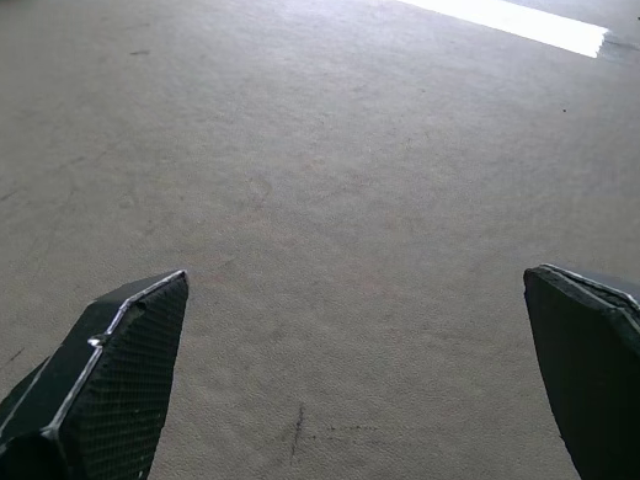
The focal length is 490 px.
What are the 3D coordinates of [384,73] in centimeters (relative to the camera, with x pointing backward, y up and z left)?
(-22.5, 7.8, -3.0)

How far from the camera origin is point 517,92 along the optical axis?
8.51 inches

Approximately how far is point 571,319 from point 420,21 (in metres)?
0.243

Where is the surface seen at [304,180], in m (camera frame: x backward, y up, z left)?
(-0.165, 0.020, 0.005)

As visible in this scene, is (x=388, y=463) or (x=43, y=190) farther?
(x=43, y=190)

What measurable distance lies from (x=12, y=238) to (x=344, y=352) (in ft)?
0.335

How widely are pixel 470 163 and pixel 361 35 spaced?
0.121 m

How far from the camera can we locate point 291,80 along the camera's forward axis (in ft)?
0.708

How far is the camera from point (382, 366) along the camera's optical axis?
0.117 metres

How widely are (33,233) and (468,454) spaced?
13.1cm

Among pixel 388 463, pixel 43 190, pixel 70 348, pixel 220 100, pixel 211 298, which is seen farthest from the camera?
pixel 220 100

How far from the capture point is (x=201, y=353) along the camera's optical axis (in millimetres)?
116

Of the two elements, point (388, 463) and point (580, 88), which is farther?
point (580, 88)

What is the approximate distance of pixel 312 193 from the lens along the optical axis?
160 mm

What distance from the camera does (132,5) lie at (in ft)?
0.923

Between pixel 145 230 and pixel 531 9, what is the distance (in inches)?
11.18

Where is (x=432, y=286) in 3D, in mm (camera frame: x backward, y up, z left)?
(-135, -13, -31)

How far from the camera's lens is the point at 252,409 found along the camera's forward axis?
0.107 metres

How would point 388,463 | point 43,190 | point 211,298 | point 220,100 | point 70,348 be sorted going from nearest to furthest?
1. point 70,348
2. point 388,463
3. point 211,298
4. point 43,190
5. point 220,100

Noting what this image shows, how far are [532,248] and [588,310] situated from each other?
0.251ft

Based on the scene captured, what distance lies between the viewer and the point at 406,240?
147 millimetres

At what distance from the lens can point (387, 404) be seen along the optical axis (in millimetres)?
110

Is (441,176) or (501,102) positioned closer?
(441,176)
